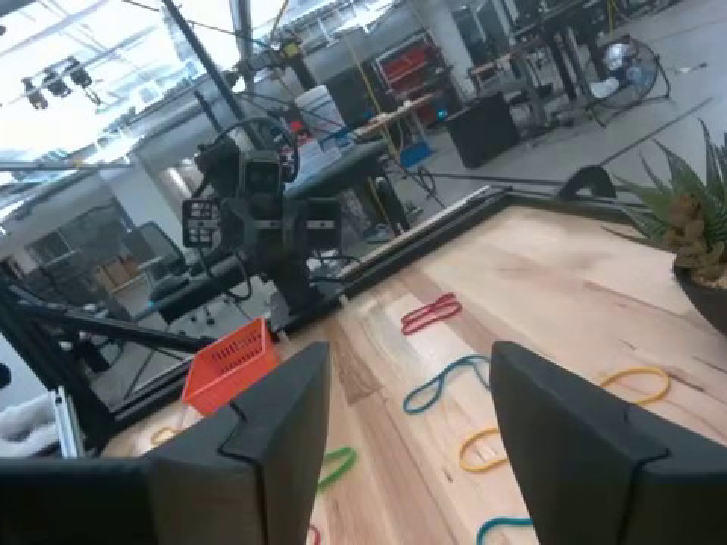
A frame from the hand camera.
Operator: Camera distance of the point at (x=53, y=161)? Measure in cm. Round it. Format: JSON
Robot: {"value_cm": 384}
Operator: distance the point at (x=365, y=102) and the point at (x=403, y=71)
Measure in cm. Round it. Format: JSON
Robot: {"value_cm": 41}
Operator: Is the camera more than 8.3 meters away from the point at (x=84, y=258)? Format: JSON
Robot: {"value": false}
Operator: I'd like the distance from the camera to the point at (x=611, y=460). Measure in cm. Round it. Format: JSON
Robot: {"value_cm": 6}
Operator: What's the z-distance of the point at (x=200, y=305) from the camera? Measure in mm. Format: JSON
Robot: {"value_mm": 1245}
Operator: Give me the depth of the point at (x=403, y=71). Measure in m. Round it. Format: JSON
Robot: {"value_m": 4.19}
